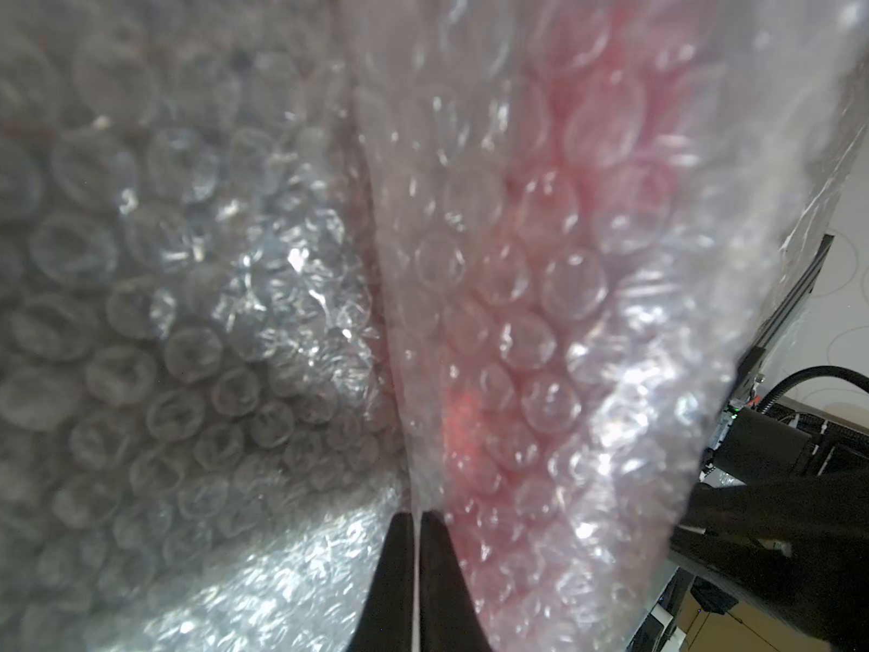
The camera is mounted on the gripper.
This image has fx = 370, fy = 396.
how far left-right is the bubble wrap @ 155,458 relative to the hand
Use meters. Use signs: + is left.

0.051

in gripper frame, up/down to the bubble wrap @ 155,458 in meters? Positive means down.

-0.035

